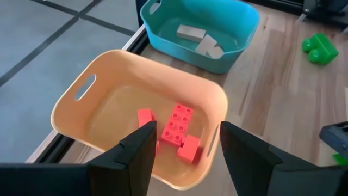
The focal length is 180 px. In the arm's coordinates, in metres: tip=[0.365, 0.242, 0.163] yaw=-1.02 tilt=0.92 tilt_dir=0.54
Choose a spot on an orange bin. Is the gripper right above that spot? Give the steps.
Orange bin: at (104, 103)
Going straight down, the gripper lands at: (182, 175)
Gap right in the image ≈ -0.131 m
Gap up in the image ≈ 0.112 m
Image right, in the arm's axes = (cos(yaw), sin(yaw)) = (cos(-1.02), sin(-1.02)) = (0.523, -0.852)
Image up, in the arm's axes = (-sin(yaw), cos(yaw)) = (0.852, 0.523)
Move = gap right * image right + gap up * image up = -0.131 * (0.523, -0.852) + 0.112 * (0.852, 0.523) = (0.027, 0.170) m
Target = tip + move = (0.365, 0.242) + (0.027, 0.170) = (0.392, 0.412) m
Distance to move = sqrt(0.027^2 + 0.170^2) = 0.172 m
Lined up (within 0.02 m)? 0.172 >= 0.02, so no
